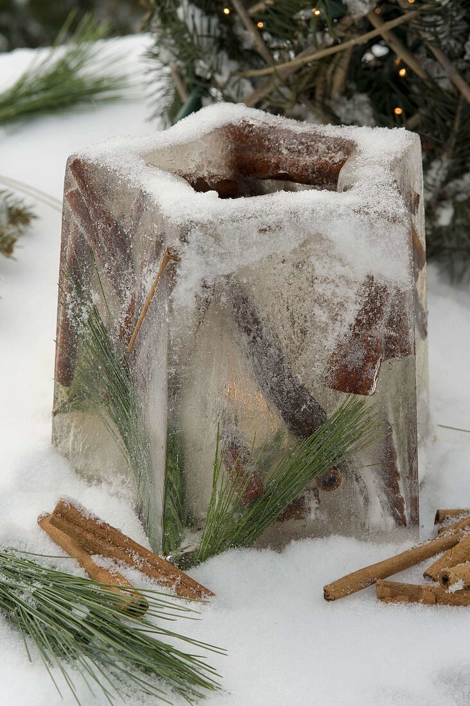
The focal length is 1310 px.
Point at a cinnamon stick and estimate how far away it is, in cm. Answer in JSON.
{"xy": [122, 549], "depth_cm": 56.0}
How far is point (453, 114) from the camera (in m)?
0.727
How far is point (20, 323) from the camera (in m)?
0.740
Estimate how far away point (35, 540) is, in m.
0.570
